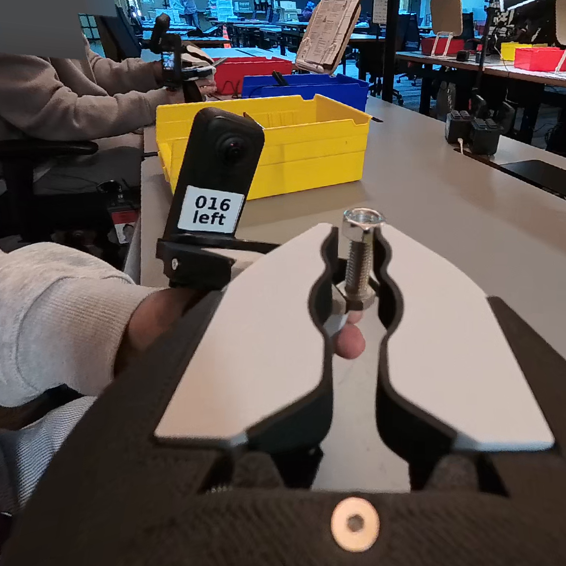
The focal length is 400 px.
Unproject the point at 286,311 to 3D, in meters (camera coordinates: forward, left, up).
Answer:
(0.092, -0.002, -0.006)

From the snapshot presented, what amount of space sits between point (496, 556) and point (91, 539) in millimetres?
52

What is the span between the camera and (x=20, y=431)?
41.2cm

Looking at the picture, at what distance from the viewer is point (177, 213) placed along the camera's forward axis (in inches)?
10.82

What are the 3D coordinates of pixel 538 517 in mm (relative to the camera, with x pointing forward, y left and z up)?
(49, -34, -30)

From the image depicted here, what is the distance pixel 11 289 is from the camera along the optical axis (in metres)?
0.31

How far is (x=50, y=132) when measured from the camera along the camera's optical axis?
97.1 cm

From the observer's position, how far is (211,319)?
0.09m

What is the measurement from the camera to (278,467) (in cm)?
25.4

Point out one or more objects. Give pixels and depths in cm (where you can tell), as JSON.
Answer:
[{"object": "seated person", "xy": [39, 96], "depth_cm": 91.3}, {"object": "shiny hex nut", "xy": [363, 221]}, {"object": "red bin", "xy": [251, 70]}, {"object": "blue bin", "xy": [304, 85]}]

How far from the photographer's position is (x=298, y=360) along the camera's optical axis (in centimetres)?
8.1

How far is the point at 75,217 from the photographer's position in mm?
1133
